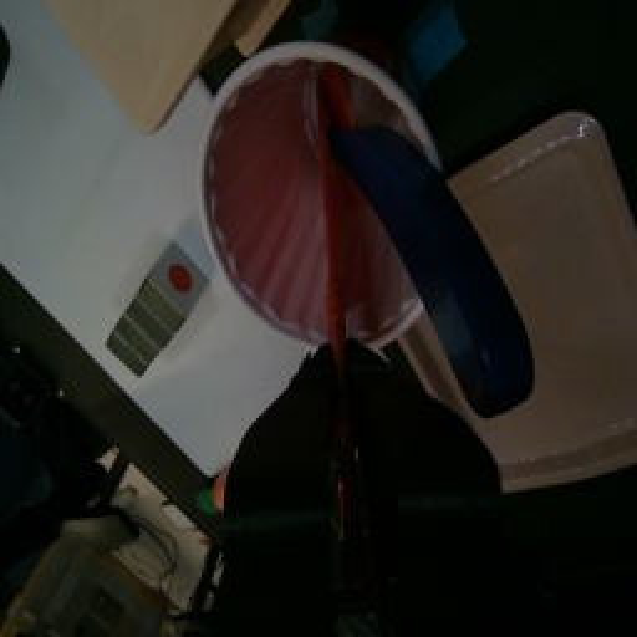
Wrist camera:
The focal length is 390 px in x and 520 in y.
> From this vantage point, how far off is the point at pixel <561, 252>? Use cm.
24.8 cm
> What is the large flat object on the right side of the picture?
It is a beige tray with a raised rim and rounded corners.
> What's the distance from my viewpoint to the red cup at pixel <274, 212>? Use cm.
21.2 cm
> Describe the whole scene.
This is a dim view from a gripper over a work area, with a pink fluted container in the upper middle and a thin red object and a curved dark blue object near it. A white surface is on the left, a pale tray is on the right, and cables and other clutter are visible at the bottom left.
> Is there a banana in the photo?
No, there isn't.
> What's the depth to the point at pixel <449, 277>? Use cm.
11.6 cm
